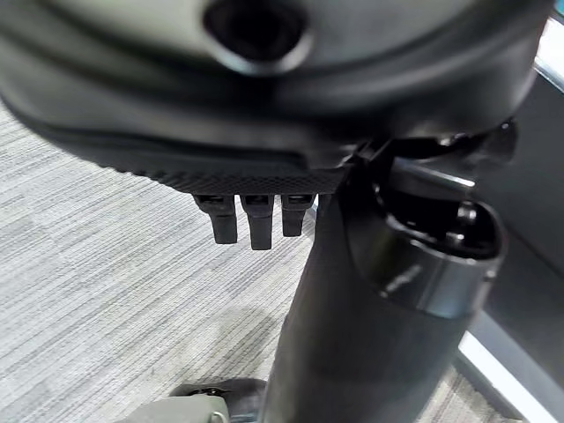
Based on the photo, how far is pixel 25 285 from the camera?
1.766 ft

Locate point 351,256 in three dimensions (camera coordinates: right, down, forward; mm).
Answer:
(16, 10, 76)

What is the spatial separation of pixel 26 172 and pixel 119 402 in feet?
1.88

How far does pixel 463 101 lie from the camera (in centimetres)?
5.5

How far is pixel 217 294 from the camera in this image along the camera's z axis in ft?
1.96

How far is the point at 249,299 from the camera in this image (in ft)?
1.99

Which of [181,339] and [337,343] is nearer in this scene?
[337,343]

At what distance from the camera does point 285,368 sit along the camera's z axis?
0.348 feet

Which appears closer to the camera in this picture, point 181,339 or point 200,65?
point 200,65

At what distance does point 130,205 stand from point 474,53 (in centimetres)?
73.9

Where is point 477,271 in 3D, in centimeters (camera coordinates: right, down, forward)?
(4.4, 1.2, 6.4)

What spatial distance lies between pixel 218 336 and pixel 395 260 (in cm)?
57.5

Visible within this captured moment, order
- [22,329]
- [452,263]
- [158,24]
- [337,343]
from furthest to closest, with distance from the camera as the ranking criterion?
[22,329]
[337,343]
[452,263]
[158,24]

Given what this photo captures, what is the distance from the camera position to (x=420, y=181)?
0.228 ft

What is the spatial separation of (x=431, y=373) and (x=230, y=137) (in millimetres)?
86

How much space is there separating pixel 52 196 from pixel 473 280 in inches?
32.78

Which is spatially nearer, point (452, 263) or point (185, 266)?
point (452, 263)

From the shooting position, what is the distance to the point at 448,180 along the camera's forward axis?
0.07 meters

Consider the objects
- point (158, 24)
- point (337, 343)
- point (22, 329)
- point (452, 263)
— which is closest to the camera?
point (158, 24)

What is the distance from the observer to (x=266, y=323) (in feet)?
1.94

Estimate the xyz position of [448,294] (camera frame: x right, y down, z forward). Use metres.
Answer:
(0.038, 0.018, 0.067)

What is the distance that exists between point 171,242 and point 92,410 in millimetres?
336

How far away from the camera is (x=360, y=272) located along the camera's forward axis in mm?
74
